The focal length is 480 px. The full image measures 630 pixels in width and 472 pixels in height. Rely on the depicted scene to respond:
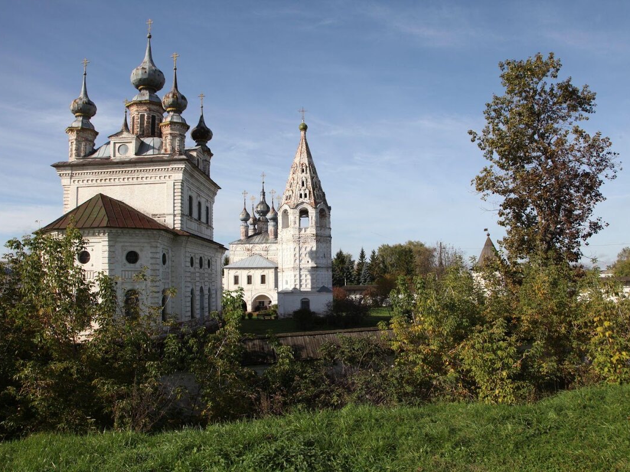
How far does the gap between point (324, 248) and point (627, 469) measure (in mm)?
31063

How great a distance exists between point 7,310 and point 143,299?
304 inches

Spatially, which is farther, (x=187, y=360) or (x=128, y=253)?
(x=128, y=253)

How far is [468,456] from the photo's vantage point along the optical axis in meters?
6.51

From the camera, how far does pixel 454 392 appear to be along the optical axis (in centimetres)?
962

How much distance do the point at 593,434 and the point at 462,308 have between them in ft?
12.7

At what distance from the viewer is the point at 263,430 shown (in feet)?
21.9

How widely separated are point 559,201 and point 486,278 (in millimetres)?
3138

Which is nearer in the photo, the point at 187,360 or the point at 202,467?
the point at 202,467

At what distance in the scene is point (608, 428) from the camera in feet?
24.1

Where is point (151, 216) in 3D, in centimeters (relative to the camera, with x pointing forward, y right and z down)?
(1834, -634, -76)

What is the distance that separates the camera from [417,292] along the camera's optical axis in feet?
36.3

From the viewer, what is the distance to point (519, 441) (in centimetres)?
694

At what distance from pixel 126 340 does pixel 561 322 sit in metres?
9.40

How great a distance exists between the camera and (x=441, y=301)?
10.5m

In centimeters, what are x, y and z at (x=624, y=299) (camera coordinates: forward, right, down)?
(1085, 686, 141)

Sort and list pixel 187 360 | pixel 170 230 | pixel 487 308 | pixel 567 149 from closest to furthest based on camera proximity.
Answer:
pixel 187 360, pixel 487 308, pixel 567 149, pixel 170 230

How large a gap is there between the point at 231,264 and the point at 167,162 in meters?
24.7

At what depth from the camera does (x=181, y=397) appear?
8.68 metres

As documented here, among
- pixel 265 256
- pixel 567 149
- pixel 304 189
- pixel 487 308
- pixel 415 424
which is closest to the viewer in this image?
pixel 415 424

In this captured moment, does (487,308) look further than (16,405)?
Yes

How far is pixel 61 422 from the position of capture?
24.5 feet

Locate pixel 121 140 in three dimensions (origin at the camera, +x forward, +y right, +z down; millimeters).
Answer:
(18734, -7659, -3802)
